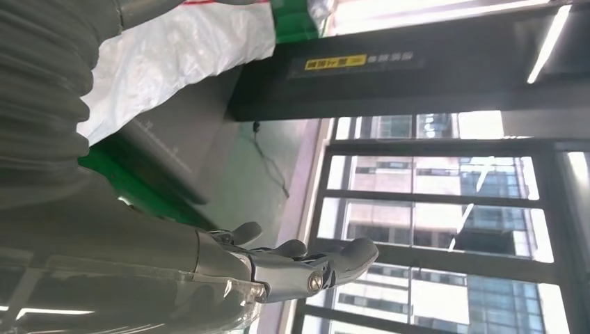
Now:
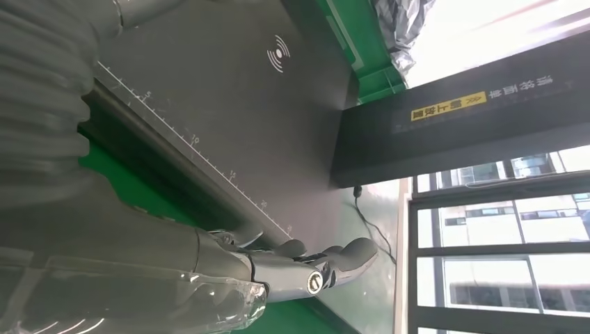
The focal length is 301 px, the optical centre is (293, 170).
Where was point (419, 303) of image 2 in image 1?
[319, 236]
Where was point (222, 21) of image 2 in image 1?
out of view
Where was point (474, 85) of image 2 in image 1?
[360, 47]
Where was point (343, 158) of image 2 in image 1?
[241, 94]
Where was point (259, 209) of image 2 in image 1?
[143, 129]
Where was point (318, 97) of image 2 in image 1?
hidden
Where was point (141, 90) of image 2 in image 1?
out of view
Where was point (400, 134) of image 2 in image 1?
[293, 80]
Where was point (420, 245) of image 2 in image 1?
[329, 187]
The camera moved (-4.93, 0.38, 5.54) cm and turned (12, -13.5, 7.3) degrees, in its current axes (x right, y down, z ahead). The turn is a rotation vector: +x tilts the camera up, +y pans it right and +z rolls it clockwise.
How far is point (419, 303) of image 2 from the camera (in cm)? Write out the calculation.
Same point in image 1: (319, 236)
Lens distortion: small
Without the rotation = (319, 236) rotated by (-12, 13.5, -7.3) degrees = (412, 303)
Parallax in x = 412 - 419 = -7 px, too small to triangulate
Estimated depth ~ 265.7 cm
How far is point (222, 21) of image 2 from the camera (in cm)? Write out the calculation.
Same point in image 1: out of view, so can't triangulate
Estimated depth ~ 31.6 cm
